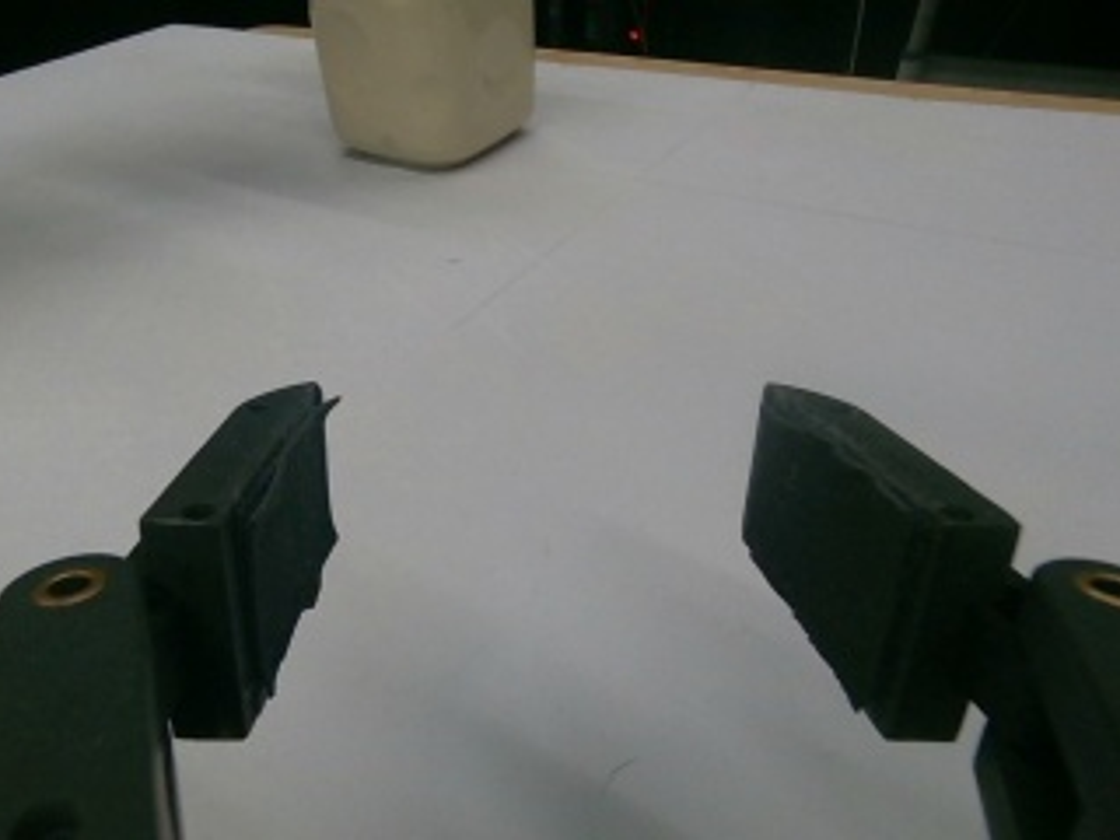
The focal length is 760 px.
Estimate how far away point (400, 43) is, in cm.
30.7
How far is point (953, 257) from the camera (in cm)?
25.2
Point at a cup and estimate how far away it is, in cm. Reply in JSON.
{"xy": [425, 68], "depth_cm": 31.1}
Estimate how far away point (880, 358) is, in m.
0.212
